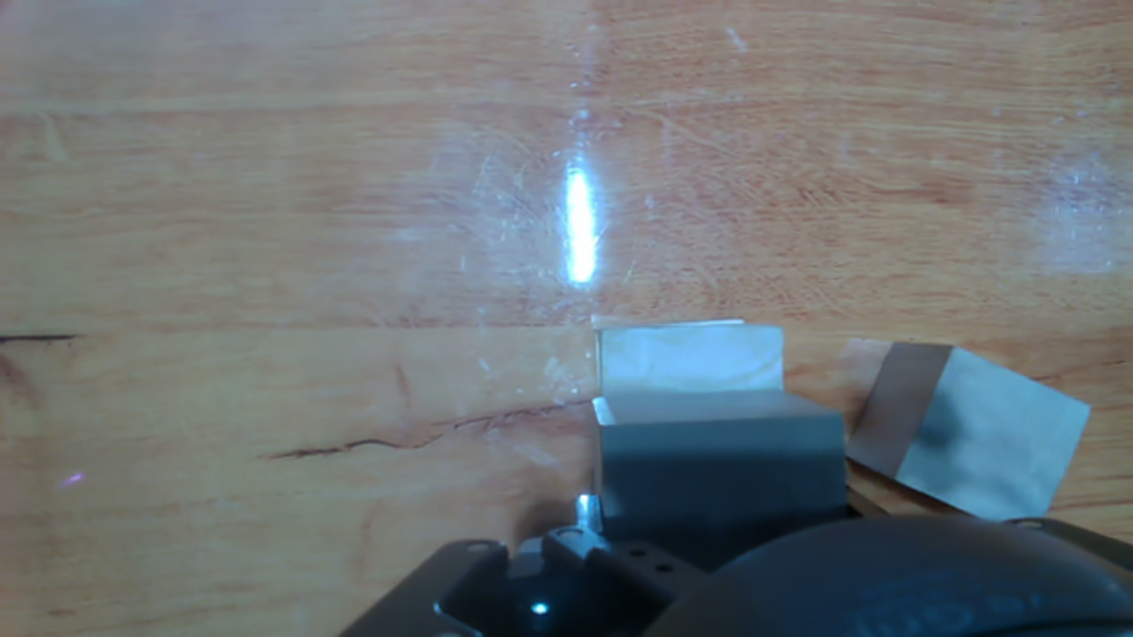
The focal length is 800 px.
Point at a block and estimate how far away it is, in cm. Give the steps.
Pixel: (969, 432)
Opposite edges: (938, 499), (998, 365)
Apparent size = √((998 − 938)² + (499 − 365)²) = 147 px
Physical size ≈ 5.6 cm
Depth = focal length × physical size / apparent size = 800 × 5.6 / 147 = 30.5 cm
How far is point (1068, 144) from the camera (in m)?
0.37
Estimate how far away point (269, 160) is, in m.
0.37
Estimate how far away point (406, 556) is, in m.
0.37
